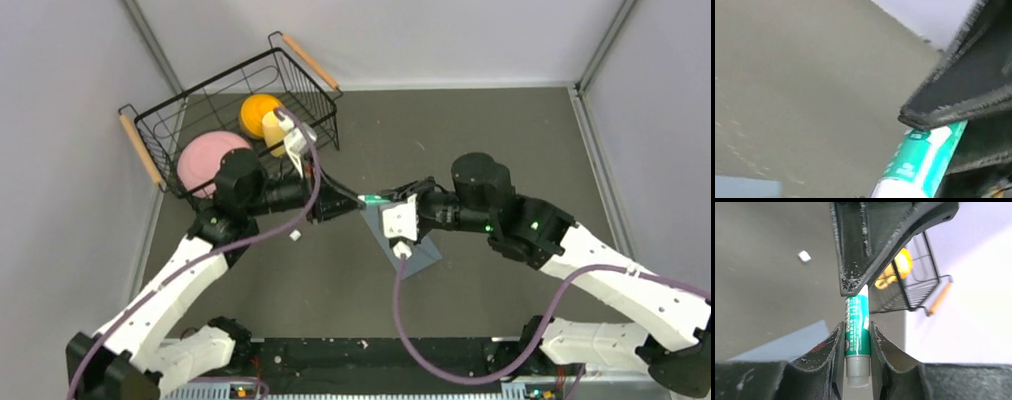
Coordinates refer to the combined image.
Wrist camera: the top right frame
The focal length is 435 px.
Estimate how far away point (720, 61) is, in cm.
50.2
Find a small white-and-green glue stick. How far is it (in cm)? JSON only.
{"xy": [923, 164], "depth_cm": 14.4}
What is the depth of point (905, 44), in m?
0.724
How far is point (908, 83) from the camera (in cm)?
67.7
